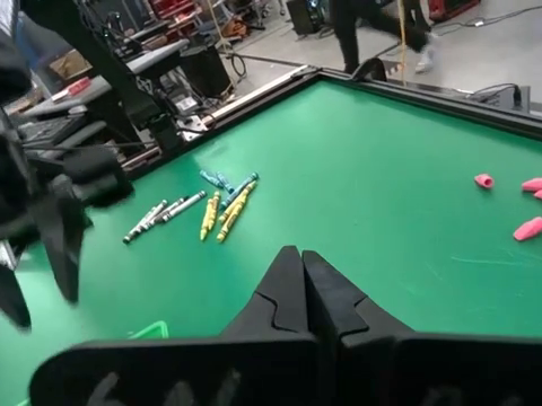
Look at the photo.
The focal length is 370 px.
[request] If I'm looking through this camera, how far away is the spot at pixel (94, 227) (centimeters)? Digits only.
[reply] 67.6
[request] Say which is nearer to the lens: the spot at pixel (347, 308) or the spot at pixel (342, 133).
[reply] spot at pixel (347, 308)
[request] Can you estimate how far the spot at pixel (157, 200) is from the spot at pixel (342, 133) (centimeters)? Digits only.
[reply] 34.6
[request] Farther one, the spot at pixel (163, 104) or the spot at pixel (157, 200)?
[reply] spot at pixel (163, 104)
